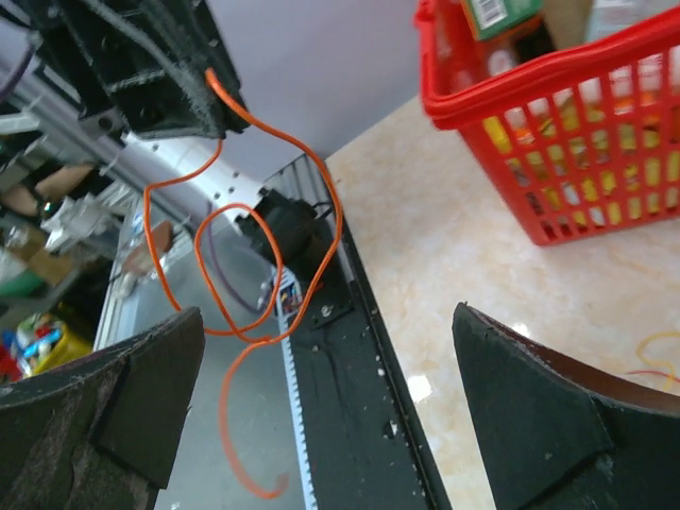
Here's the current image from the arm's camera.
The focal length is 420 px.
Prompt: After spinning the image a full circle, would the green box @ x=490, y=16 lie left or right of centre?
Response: Right.

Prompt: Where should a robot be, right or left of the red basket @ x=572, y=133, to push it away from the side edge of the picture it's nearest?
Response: Right.

